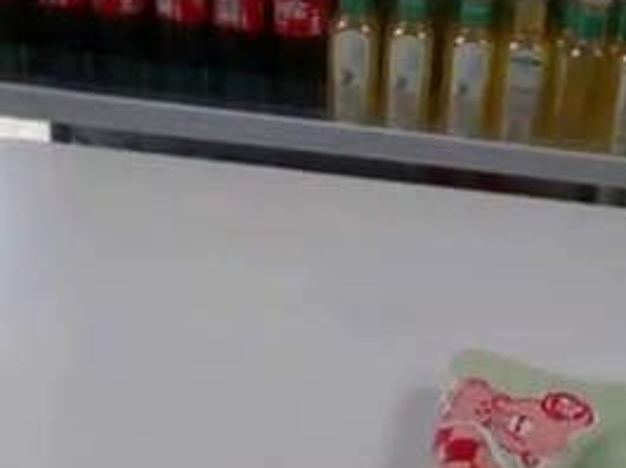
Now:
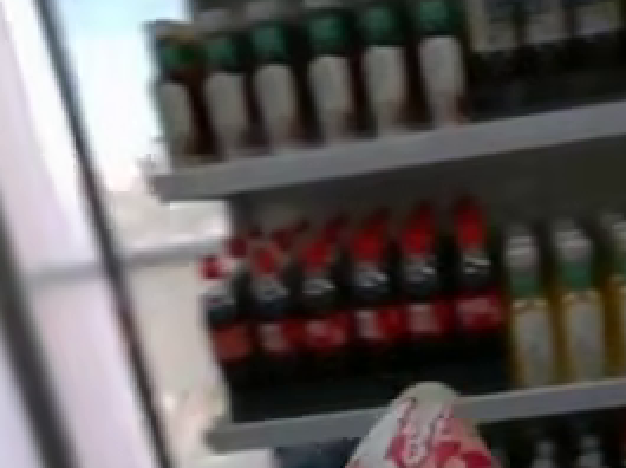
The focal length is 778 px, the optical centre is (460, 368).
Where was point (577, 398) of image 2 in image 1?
[392, 146]
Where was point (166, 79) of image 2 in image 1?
out of view
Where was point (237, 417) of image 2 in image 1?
out of view
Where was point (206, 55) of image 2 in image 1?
out of view
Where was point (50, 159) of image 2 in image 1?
out of view
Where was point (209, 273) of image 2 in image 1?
out of view
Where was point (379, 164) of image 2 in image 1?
out of view
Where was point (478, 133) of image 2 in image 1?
out of view
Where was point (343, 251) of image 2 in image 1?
out of view
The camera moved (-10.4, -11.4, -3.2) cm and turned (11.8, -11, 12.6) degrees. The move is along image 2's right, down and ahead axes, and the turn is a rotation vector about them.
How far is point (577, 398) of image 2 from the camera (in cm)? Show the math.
Match in image 1: (392, 146)
Lens distortion: small
Without the rotation = (392, 146) rotated by (-11.8, 11, -12.6) degrees = (513, 315)
Parallax in y = 315 − 398 = -83 px
Pixels from centre = 315 − 368 = -53 px
Depth = (focal length × move down − pixels from centre × move ahead) ÷ parallax = (778 × (-11.4) − (-53) × (-3.2)) ÷ (-83) = (-8869.2 − 169.6) ÷ (-83) = -9038.8 ÷ (-83) = 108.9 cm
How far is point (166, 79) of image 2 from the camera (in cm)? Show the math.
Match in image 1: out of view, so can't triangulate
Depth ≈ 102.7 cm
